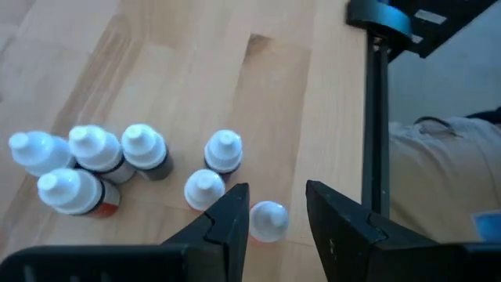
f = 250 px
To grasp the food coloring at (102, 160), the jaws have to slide left.
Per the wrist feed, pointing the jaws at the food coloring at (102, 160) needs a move up.
